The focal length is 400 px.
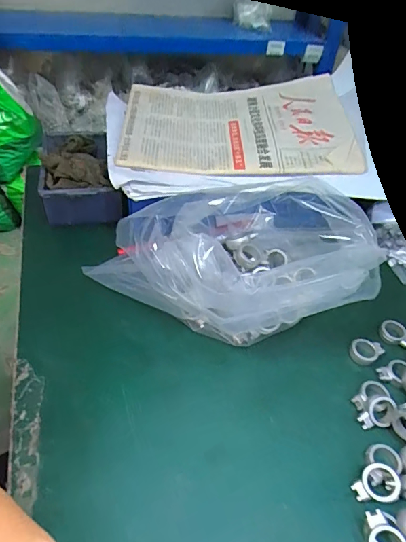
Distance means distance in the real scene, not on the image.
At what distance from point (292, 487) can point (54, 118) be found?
2130mm

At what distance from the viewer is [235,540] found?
0.28 m

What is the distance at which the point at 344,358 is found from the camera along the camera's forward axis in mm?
395

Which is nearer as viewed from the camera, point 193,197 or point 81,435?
point 81,435

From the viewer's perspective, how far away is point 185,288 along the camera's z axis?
1.153 ft

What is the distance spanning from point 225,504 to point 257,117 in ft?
1.37

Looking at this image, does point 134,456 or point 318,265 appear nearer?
point 134,456

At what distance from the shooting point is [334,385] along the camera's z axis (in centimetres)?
37.2

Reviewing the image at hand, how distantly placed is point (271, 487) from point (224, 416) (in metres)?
0.06

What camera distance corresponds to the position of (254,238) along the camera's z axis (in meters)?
0.42

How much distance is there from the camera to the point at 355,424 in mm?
345

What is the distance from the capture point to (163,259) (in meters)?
0.36

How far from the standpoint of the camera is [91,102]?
184.8cm

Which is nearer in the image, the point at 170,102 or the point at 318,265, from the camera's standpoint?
the point at 318,265

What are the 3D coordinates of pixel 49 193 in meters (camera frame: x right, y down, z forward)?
(-0.177, -0.090, 0.463)

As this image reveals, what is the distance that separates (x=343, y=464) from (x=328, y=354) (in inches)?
4.14

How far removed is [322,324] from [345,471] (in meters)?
0.15

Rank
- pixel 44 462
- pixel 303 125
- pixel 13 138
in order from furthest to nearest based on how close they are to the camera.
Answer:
pixel 13 138 > pixel 303 125 > pixel 44 462

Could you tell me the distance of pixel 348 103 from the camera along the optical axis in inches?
19.59

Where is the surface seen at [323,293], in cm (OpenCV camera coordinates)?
(11.1, 2.0, 37.1)

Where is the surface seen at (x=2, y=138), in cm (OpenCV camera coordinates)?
(-78.2, -51.5, 156.5)

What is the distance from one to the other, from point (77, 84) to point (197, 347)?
5.587 feet

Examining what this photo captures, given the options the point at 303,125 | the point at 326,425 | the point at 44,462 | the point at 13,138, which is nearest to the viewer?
the point at 44,462
